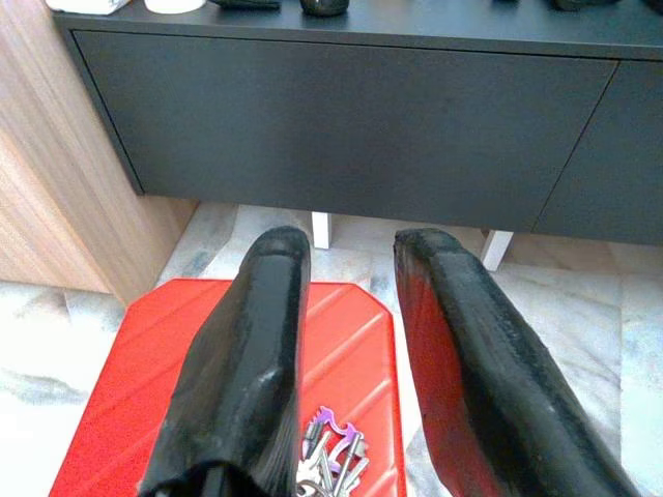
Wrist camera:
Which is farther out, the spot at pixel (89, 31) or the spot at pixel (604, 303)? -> the spot at pixel (604, 303)
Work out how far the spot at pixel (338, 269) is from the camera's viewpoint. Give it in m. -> 0.978m
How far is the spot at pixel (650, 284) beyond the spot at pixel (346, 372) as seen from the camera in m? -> 0.575m
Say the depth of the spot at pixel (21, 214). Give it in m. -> 0.651m
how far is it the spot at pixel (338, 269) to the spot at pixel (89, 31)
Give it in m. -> 0.643m
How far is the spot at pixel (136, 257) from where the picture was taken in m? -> 0.864m
